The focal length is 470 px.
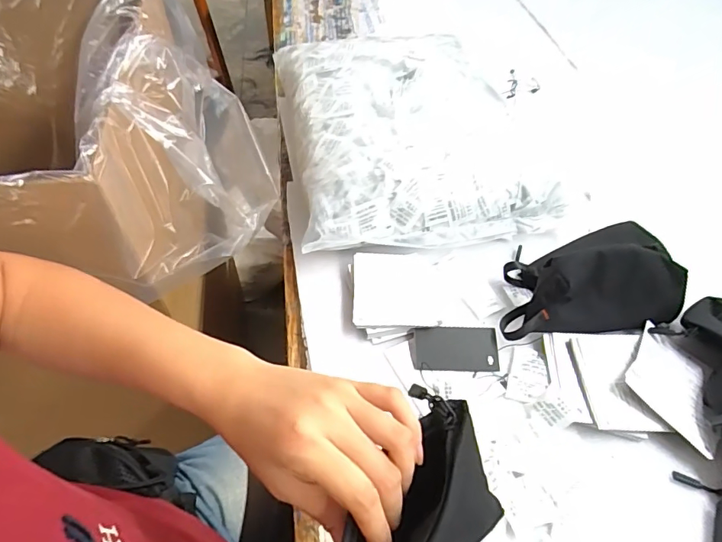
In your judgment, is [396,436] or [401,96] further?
[401,96]

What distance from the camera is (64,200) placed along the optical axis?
0.41m

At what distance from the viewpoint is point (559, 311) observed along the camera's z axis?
0.51 m

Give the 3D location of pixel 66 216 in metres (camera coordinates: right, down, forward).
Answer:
(-0.265, -0.049, 0.420)

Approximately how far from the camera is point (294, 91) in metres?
0.74

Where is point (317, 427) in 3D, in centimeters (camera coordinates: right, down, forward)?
(-2.2, 7.8, 23.3)

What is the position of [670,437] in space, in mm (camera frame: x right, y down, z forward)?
(307, 166, 462)

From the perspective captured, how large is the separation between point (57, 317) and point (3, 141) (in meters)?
0.68

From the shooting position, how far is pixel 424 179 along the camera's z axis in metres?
0.59

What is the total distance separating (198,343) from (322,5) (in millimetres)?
1118

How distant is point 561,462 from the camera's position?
0.44 m

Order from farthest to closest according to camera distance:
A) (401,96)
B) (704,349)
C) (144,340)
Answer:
1. (401,96)
2. (704,349)
3. (144,340)

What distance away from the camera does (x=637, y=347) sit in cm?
50.2

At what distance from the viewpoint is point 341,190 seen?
1.893 feet

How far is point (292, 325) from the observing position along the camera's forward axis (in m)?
0.55

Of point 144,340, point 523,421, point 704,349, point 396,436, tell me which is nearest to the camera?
point 396,436

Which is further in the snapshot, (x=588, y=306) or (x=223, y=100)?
(x=223, y=100)

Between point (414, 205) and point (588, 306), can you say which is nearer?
point (588, 306)

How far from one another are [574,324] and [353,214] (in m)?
0.28

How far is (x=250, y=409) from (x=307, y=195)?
1.271ft

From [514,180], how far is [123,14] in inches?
21.86

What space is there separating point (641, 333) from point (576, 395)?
0.13 metres

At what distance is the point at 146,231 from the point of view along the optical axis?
0.48 m
